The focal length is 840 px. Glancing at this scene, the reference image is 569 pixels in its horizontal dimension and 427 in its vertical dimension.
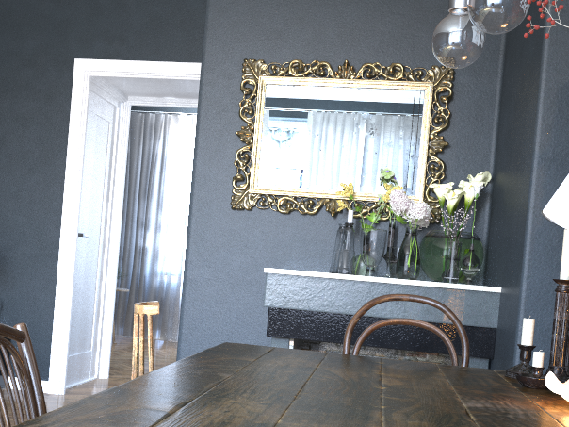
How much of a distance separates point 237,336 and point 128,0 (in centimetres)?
262

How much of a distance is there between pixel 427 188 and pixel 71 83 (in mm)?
2722

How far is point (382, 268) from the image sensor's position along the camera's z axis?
13.8 feet

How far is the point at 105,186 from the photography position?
636 cm

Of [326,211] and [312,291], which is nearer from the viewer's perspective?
[312,291]

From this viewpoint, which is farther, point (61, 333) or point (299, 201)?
point (61, 333)

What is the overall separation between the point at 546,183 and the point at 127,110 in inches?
164

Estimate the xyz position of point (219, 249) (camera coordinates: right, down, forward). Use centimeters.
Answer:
(-34, 18, 431)

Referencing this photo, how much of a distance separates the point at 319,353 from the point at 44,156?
12.1 ft

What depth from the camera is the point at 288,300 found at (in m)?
3.65

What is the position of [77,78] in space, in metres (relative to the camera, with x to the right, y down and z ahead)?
(-1.40, -0.91, 5.63)

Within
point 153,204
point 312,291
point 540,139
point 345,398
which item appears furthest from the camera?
point 153,204

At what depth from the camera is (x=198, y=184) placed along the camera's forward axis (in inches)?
171

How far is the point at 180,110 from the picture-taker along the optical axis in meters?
10.5

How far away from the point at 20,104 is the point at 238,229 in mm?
2270

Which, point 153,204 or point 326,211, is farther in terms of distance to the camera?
point 153,204

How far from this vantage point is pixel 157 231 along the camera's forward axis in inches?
402

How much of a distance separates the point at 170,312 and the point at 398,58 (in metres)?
6.47

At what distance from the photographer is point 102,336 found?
6.43 meters

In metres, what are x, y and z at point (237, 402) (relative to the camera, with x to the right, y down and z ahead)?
(-0.08, 0.33, 1.44)

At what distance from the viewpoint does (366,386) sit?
181cm

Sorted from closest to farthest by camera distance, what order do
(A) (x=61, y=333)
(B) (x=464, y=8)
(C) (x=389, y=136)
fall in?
(B) (x=464, y=8)
(C) (x=389, y=136)
(A) (x=61, y=333)

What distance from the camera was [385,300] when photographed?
283cm
